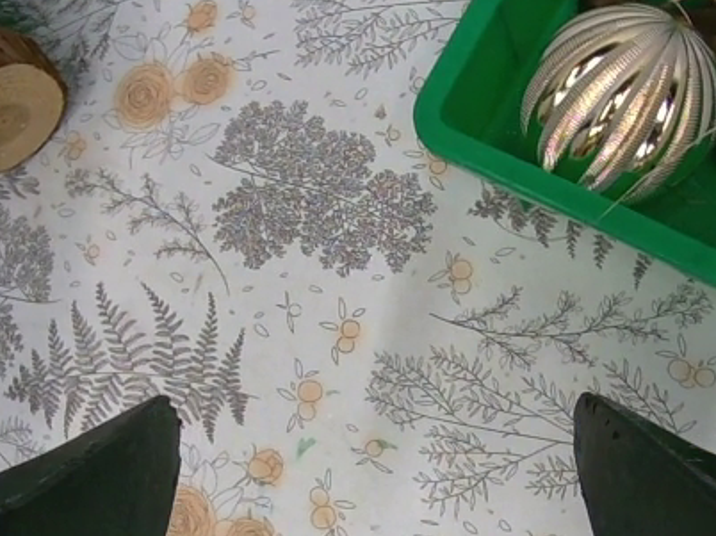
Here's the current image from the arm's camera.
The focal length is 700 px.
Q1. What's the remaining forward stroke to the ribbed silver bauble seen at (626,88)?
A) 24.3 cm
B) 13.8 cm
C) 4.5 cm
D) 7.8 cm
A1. B

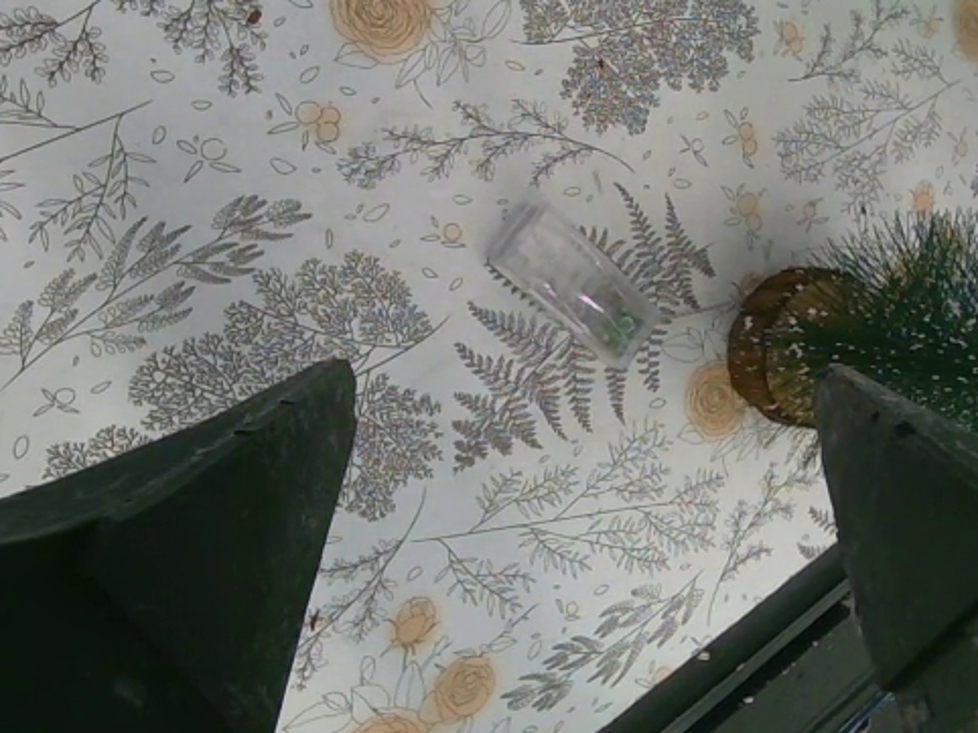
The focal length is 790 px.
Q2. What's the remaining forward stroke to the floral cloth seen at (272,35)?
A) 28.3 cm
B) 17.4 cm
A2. B

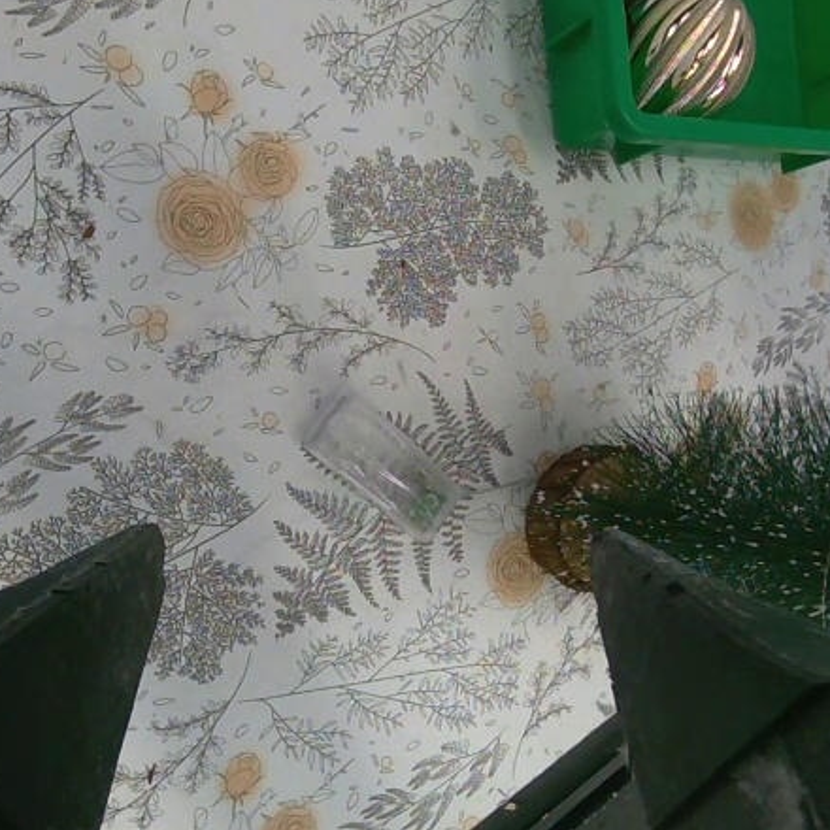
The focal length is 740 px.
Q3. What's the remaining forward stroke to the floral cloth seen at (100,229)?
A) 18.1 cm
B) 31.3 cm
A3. A

